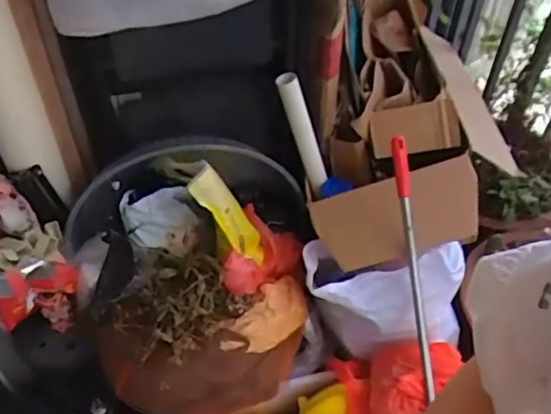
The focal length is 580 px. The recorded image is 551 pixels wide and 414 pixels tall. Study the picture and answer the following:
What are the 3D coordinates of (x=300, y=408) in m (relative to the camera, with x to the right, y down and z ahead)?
(0.051, 0.416, 1.187)

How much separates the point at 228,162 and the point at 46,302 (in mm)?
413

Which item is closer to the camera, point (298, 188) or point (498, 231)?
point (298, 188)

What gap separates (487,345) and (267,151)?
2.411 ft

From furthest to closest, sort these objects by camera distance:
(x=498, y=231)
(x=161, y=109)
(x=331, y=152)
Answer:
1. (x=498, y=231)
2. (x=331, y=152)
3. (x=161, y=109)

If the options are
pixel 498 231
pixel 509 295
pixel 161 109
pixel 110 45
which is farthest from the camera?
pixel 498 231

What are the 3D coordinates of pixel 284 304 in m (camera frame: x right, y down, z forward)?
(0.017, 0.184, 1.080)

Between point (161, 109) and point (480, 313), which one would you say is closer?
point (480, 313)

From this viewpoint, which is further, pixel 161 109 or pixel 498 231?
pixel 498 231

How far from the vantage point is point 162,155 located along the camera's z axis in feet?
3.320

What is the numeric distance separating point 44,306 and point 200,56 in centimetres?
52.8

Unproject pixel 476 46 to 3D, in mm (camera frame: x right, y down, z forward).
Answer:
(571, -457, 1638)

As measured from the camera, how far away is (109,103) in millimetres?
1006

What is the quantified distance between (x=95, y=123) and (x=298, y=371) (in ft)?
2.059

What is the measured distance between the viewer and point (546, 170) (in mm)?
1482

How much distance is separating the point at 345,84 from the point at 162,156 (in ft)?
1.187

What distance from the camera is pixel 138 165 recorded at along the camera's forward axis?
102.2 cm

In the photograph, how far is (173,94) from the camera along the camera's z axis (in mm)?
1003

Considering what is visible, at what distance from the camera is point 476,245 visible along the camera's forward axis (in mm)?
1293

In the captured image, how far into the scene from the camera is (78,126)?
1.030 metres

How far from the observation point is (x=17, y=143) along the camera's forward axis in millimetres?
999

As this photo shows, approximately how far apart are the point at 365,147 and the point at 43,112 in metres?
0.587

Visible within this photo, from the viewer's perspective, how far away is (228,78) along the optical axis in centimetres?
98.3
